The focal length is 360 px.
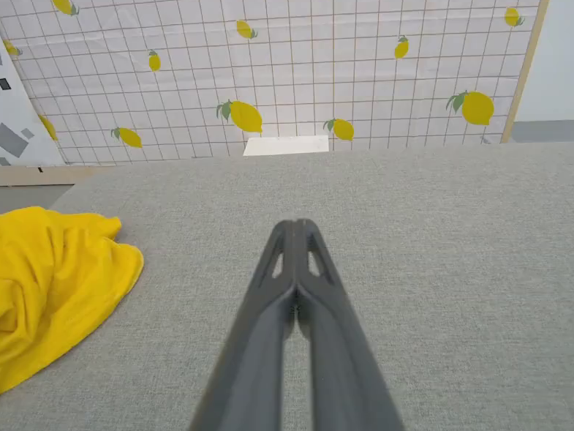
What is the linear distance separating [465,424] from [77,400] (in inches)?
9.00

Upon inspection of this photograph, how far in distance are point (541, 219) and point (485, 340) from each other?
0.474 feet

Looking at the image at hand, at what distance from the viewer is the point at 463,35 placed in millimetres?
783

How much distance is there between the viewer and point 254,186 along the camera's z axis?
0.388 m

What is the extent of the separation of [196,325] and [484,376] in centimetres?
18.6

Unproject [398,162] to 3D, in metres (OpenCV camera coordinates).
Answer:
(0.127, -0.061, 0.410)

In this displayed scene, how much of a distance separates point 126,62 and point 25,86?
0.980ft

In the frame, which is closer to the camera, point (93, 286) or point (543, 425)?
point (543, 425)

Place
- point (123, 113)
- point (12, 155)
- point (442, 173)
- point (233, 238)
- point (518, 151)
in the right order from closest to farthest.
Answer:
point (233, 238), point (442, 173), point (518, 151), point (123, 113), point (12, 155)

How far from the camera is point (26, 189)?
1.103 metres

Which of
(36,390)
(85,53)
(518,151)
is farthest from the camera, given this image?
(85,53)

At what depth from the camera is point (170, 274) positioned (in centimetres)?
29.4

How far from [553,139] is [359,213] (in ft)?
3.723

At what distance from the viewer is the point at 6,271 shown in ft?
0.743

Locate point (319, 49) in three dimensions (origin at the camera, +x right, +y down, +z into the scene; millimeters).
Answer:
(74, -387, 820)

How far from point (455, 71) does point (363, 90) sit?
21.8 cm

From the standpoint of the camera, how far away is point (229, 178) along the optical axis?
0.410 meters

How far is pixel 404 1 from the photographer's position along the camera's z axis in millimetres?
750

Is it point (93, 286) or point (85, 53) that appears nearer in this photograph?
point (93, 286)

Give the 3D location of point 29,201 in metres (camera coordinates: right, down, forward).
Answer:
(-0.778, -0.042, 1.047)

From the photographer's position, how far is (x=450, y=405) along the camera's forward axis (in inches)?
7.88

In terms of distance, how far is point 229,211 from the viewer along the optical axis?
1.172ft

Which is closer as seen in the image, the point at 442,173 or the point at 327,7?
the point at 442,173
